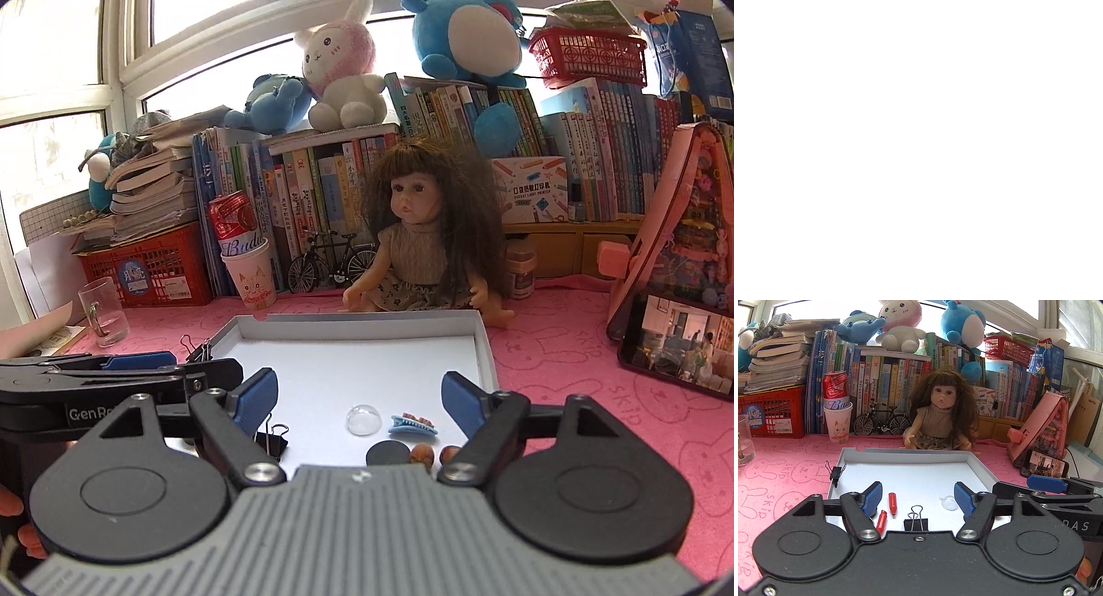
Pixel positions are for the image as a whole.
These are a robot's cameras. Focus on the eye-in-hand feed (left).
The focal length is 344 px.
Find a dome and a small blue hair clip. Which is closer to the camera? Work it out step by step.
Dome: at (363, 420), depth ≈ 27.7 cm
Small blue hair clip: at (411, 423), depth ≈ 24.9 cm
Comparison: 24.9 < 27.7
Closer: small blue hair clip
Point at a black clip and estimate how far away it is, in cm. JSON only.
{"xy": [271, 442], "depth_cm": 24.5}
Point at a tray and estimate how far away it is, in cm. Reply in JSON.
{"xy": [486, 353], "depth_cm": 28.8}
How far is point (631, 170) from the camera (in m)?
0.41
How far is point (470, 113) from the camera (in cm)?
46.8
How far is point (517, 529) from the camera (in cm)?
3.9
